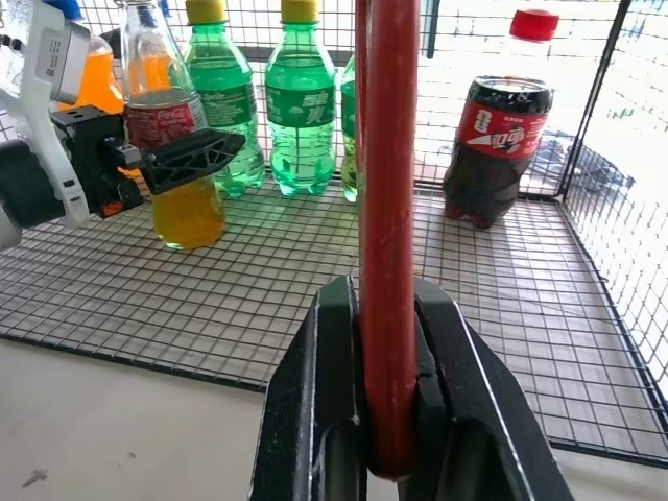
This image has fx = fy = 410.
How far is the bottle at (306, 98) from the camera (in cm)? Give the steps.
True size ≈ 5.7 cm
Edges: (267, 98), (334, 98)
Size in pixels = 334 - 267 = 67 px
Depth = focal length · true size / size in pixels = 410 · 5.7 / 67 = 34.9 cm
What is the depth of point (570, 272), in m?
0.300
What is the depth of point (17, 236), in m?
0.227
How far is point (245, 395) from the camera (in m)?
0.221
